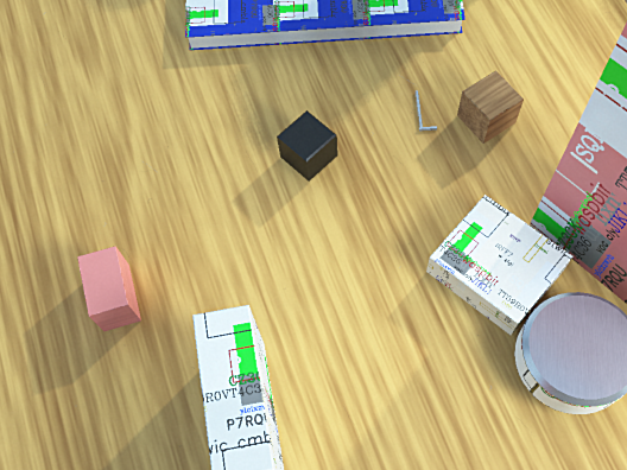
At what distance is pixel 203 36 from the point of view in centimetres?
68.4

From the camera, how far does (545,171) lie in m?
0.627

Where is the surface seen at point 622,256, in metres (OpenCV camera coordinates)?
(0.222, 0.016, 0.536)

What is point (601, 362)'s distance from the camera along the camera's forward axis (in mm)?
520

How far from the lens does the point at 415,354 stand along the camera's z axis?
0.566m

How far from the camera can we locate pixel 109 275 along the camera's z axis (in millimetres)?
567

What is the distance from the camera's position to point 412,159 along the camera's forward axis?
639mm

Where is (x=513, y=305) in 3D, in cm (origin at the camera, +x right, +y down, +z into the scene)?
(14.7, 5.2, 54.7)

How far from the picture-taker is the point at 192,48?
700mm

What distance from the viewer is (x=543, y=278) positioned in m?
0.555
